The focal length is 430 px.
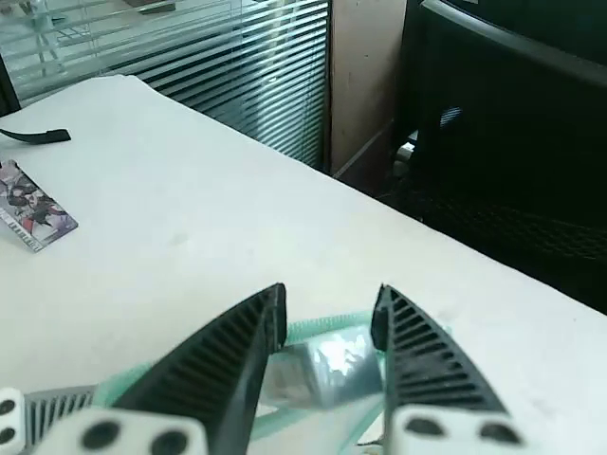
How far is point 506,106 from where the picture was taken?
538 millimetres

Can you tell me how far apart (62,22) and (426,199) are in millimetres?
645

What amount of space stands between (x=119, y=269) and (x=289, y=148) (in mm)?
987

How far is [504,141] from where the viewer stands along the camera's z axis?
1.930 feet

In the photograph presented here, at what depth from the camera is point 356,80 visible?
56.04 inches

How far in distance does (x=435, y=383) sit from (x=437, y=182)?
68.3 centimetres

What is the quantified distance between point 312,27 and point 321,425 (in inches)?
43.90

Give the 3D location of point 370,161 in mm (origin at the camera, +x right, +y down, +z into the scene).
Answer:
(233, -275, 1768)

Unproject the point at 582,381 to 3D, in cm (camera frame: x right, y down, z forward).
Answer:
(25.0, 14.3, 39.8)

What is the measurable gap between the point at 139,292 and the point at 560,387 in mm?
402

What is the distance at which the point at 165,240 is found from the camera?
46.5 cm

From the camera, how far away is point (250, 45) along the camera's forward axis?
1.02m

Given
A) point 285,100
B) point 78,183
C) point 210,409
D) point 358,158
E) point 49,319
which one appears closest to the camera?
point 210,409

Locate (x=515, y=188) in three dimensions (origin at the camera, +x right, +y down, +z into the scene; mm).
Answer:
(301, -60, 642)

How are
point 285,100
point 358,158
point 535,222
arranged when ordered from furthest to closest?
point 358,158 → point 285,100 → point 535,222

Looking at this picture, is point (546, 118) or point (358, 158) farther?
point (358, 158)

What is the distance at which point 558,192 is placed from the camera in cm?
60.8

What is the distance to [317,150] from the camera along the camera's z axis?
152.6cm

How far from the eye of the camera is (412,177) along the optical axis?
2.542 feet

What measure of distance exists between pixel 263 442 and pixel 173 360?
27.1cm

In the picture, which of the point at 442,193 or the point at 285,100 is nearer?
the point at 442,193

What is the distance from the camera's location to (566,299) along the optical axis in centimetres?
46.6

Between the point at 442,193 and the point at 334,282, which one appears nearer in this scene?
the point at 334,282
